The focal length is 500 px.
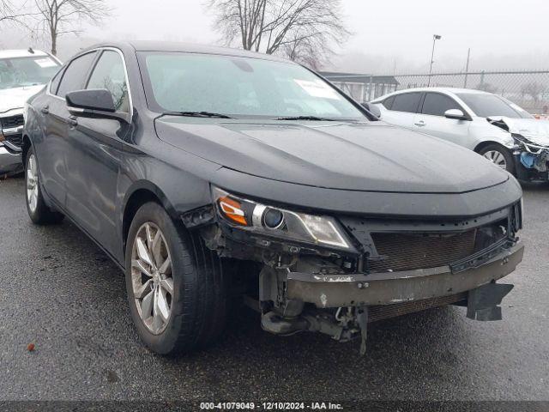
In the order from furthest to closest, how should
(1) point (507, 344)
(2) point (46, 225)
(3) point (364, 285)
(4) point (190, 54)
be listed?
(2) point (46, 225) > (4) point (190, 54) > (1) point (507, 344) > (3) point (364, 285)

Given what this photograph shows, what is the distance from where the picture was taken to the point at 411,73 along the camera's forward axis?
15.9 m

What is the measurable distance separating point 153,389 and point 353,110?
7.79 feet

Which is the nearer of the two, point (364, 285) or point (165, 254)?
point (364, 285)

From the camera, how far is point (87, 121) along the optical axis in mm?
3230

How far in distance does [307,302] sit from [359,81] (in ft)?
55.6

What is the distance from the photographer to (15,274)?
3545mm

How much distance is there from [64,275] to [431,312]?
2.48 meters

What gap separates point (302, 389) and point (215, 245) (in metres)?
0.79

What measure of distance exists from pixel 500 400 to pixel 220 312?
1.31 m

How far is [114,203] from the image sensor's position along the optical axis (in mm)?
2775

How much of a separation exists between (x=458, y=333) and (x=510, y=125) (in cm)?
547

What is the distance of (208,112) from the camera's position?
2.90 m

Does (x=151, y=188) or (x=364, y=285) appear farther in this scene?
(x=151, y=188)

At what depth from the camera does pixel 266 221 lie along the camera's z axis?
195 centimetres

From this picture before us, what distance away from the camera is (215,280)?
2.18 m

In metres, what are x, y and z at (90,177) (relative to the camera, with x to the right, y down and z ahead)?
(-1.15, -0.18, 3.13)

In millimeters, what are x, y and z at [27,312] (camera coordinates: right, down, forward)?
(-1452, 627, 2949)

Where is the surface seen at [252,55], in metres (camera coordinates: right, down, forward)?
(-0.16, -1.12, 3.75)

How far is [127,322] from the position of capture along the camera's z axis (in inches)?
112

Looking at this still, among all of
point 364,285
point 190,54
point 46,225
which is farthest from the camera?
point 46,225

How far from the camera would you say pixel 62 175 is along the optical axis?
367 cm

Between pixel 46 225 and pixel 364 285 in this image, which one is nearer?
pixel 364 285
